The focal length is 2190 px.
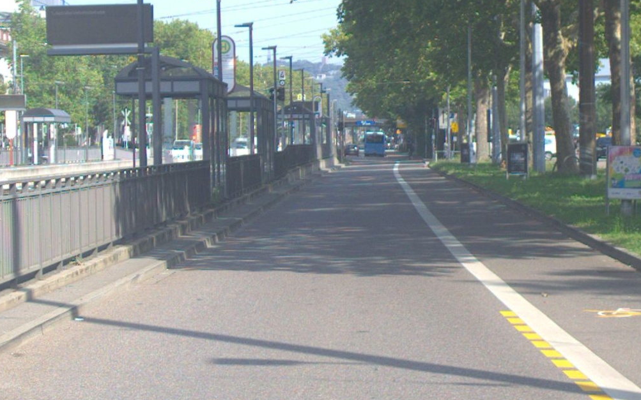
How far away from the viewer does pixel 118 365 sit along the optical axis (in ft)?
50.4

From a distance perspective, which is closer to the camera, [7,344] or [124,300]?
[7,344]

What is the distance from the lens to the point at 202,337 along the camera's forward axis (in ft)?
58.3

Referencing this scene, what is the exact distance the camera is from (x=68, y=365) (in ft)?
50.7

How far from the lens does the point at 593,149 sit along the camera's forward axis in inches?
2764

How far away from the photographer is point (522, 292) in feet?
76.5

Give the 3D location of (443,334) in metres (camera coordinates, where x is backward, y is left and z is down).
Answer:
(-18.41, -1.03, 1.12)

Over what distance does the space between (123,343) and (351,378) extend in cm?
282

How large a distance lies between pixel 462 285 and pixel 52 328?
806 cm

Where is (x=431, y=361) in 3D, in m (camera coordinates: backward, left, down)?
(-16.11, -0.81, 1.18)

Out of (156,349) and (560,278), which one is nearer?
(156,349)

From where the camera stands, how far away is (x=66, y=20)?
112 feet

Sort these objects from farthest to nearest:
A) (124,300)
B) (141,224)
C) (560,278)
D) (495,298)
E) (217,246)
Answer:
1. (217,246)
2. (141,224)
3. (560,278)
4. (495,298)
5. (124,300)

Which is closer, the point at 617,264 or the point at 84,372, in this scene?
the point at 84,372

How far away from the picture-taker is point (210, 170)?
3873cm

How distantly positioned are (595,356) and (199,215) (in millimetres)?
19934

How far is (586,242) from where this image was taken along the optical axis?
3275cm

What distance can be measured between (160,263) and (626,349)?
1142 centimetres

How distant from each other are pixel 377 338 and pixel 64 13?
17.3 meters

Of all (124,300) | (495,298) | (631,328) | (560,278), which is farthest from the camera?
(560,278)

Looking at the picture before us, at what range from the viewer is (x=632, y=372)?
15532 millimetres

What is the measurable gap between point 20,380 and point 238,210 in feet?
97.7

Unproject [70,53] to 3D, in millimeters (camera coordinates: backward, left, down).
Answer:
(-34181, 3910, -2275)
